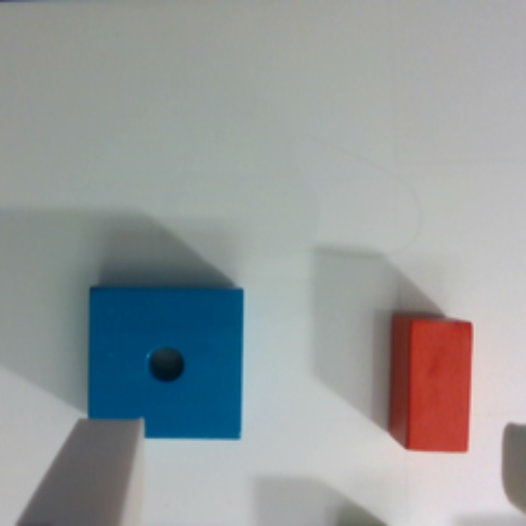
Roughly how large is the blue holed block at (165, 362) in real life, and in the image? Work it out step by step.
Actual span ≈ 6.8 cm
Endpoints: (90, 362), (242, 362)
Apparent span = 242 - 90 = 152 px
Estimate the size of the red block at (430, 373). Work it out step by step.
Actual span ≈ 6.0 cm
Endpoints: (428, 450), (433, 319)
Apparent span = sqrt((433 - 428)^2 + (450 - 319)^2) = 131 px
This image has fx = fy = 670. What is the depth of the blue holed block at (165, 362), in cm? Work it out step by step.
Depth = focal length * actual span / apparent span = 670 * 6.8 / 152 = 30.0 cm
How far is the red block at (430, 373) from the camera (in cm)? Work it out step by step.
Depth = focal length * actual span / apparent span = 670 * 6.0 / 131 = 30.7 cm
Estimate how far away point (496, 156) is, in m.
0.329
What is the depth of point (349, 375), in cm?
33.4
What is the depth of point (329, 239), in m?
0.331
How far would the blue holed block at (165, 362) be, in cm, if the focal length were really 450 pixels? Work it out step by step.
Depth = focal length * actual span / apparent span = 450 * 6.8 / 152 = 20.1 cm
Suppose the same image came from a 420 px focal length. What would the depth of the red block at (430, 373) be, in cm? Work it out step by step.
Depth = focal length * actual span / apparent span = 420 * 6.0 / 131 = 19.2 cm
